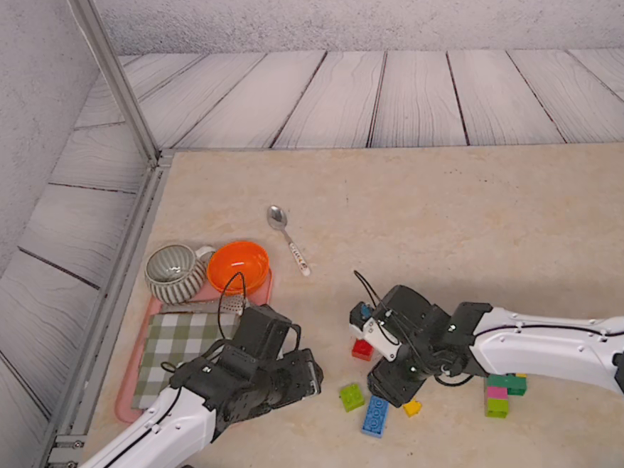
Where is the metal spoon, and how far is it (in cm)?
(276, 215), 109.5 cm
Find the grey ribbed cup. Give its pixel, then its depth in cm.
(175, 274), 101.8 cm
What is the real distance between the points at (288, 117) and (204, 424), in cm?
77.0
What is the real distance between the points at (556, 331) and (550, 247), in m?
0.541
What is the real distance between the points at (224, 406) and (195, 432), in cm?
4.4
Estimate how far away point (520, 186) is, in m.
1.171
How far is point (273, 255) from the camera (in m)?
1.075
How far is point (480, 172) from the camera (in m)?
1.199
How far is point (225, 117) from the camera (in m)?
1.201
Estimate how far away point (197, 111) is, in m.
1.193
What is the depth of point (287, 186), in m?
1.183
